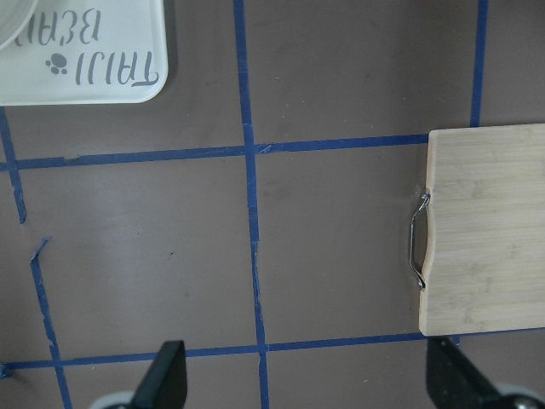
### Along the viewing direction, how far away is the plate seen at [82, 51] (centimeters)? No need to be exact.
38

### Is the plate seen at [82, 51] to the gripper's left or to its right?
left

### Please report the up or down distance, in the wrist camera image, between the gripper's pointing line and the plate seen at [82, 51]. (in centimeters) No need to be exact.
up by 18

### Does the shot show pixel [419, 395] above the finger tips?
no

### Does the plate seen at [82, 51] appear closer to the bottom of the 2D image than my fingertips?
no

